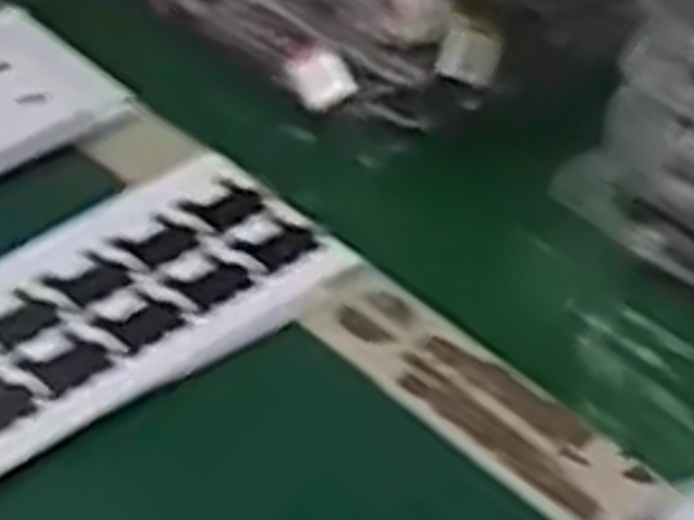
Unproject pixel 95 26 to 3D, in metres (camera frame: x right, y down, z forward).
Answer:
(-0.138, -0.127, 0.848)

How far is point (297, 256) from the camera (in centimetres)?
59.3

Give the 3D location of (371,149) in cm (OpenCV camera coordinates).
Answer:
(0.9, -4.7, 67.0)

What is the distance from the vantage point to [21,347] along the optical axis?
0.54 meters

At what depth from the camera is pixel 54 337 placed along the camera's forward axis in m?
0.55

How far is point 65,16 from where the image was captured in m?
0.85

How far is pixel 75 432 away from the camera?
524 millimetres

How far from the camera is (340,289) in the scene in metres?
0.58

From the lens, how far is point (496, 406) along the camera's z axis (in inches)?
21.09

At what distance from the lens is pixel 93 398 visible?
0.53 meters

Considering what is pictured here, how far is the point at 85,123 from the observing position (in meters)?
0.66
